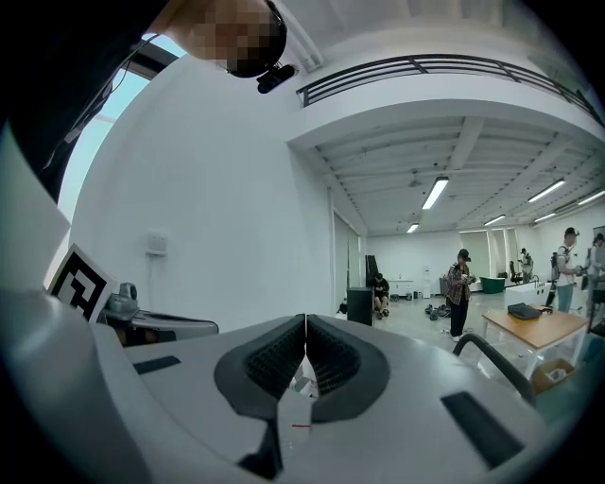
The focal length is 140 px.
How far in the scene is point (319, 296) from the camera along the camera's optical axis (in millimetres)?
1683

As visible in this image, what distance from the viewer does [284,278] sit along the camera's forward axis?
113.4 centimetres

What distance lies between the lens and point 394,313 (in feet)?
11.60

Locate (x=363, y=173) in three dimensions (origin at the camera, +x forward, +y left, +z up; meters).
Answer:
(2.061, -0.887, 1.133)

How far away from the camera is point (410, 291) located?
180.69 inches

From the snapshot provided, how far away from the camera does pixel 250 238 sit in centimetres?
86.6

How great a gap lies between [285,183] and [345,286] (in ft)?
10.10

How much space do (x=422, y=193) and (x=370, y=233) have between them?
3126mm

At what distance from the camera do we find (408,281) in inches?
183.27

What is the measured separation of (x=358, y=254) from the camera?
503.3 centimetres

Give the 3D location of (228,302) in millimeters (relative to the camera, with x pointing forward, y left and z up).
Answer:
(697, 438, -324)

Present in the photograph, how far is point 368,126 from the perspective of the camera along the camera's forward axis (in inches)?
39.13

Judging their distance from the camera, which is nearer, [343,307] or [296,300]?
[296,300]

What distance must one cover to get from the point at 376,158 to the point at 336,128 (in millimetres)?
956

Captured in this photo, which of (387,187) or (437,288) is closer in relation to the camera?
(387,187)

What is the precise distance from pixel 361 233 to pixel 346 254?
1.82 metres

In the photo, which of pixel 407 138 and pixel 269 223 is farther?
pixel 407 138
